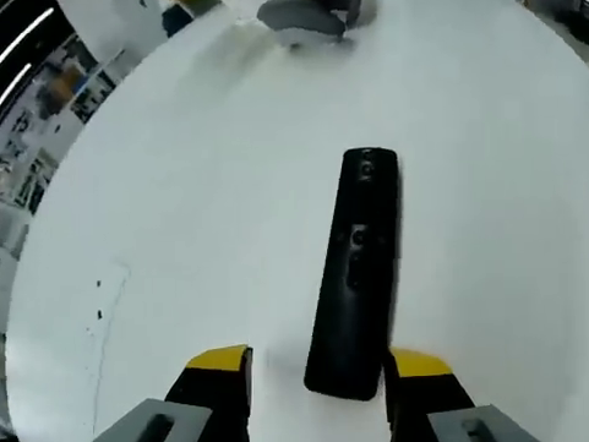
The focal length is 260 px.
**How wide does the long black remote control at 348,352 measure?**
~3.9 cm

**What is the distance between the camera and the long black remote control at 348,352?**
~11.8 cm

